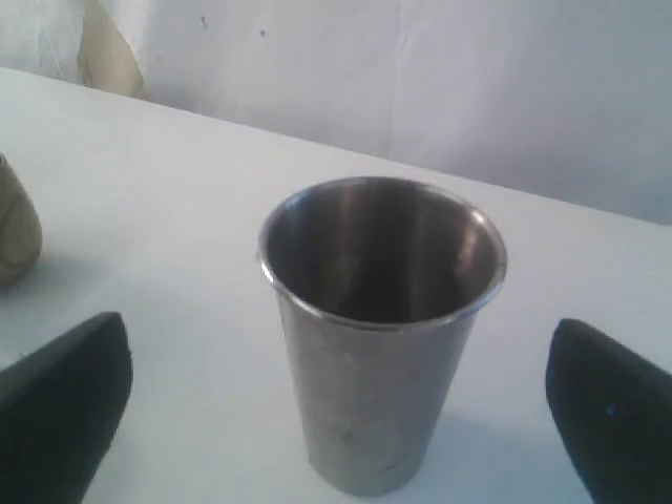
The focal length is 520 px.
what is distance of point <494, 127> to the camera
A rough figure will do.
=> 51 centimetres
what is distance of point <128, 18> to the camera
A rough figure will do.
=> 66 centimetres
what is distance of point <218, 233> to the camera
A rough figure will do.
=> 41 centimetres
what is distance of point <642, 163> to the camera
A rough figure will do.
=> 47 centimetres
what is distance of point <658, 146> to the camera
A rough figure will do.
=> 46 centimetres
